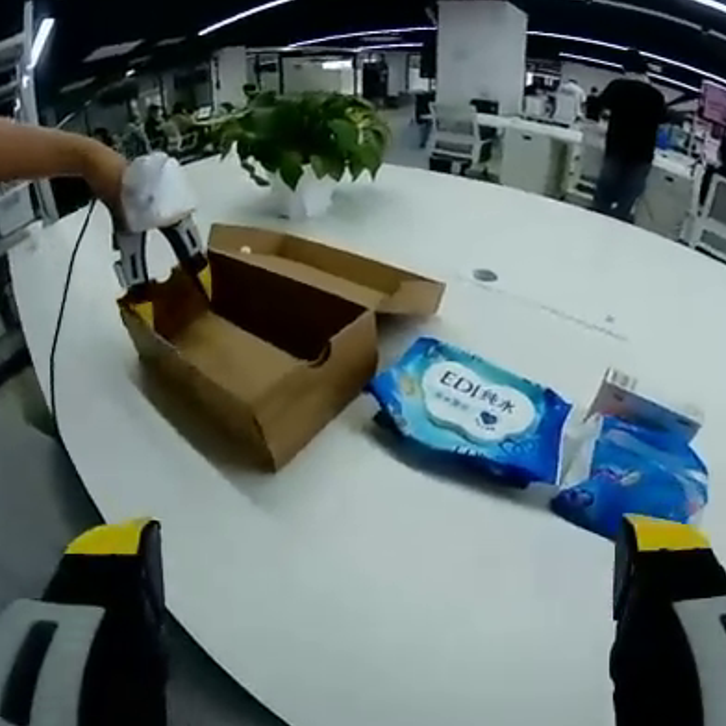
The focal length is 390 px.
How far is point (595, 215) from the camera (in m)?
0.891
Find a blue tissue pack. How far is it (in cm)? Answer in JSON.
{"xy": [445, 399], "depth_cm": 34.8}
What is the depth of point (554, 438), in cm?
31.2
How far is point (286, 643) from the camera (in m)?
0.212
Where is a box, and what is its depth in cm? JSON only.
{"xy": [271, 360], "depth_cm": 44.4}
